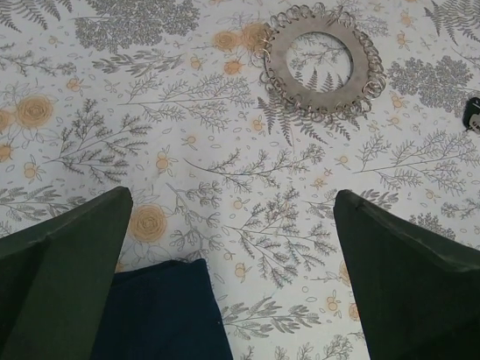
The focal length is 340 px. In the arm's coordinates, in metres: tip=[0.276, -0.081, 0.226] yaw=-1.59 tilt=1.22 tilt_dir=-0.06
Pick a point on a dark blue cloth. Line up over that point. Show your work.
Dark blue cloth: pixel (161, 315)
Where the gripper would land: (208, 243)
Error right in the picture ≈ -0.042 m
Error up in the picture ≈ -0.066 m
Picture right, in the arm's axes = (cos(yaw), sin(yaw)) = (cos(-1.59), sin(-1.59)) = (-0.019, -1.000)
Picture up, in the arm's axes = (-sin(yaw), cos(yaw)) = (1.000, -0.019)
Move = error right × picture right + error up × picture up = -0.042 × (-0.019, -1.000) + (-0.066) × (1.000, -0.019) = (-0.065, 0.043) m
Target = tip + move = (0.276, -0.081) + (-0.065, 0.043) = (0.211, -0.038) m
Length of the move = √((-0.065)² + 0.043²) = 0.078 m
Lined up before the move (within 0.02 m)? 0.078 ≥ 0.02, so no
